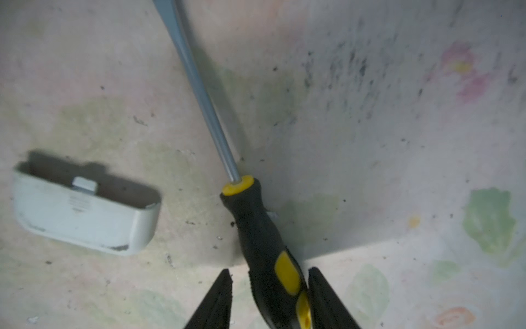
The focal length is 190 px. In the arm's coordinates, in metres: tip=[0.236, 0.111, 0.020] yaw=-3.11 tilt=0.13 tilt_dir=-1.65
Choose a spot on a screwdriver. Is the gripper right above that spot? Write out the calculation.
Screwdriver: at (278, 283)
Going straight down, the gripper lands at: (265, 278)
Gap right in the image: about 0.004 m
Gap up in the image: about 0.012 m (measured in the arm's xy plane; from this camera angle, the point appears below the landing spot)
Image right, in the arm's axes = (cos(yaw), sin(yaw)) = (cos(-3.11), sin(-3.11)) = (-1.000, -0.032)
Image up, in the arm's axes = (-sin(yaw), cos(yaw)) = (0.032, -1.000)
Move = gap right * image right + gap up * image up = 0.004 * (-1.000, -0.032) + 0.012 * (0.032, -1.000) = (-0.004, -0.012) m
Goal = tip + move = (0.236, 0.111) + (-0.004, -0.012) = (0.232, 0.099) m
Distance to move = sqrt((-0.004)^2 + (-0.012)^2) = 0.013 m
Lined up (within 0.02 m)? 0.013 < 0.02, so yes
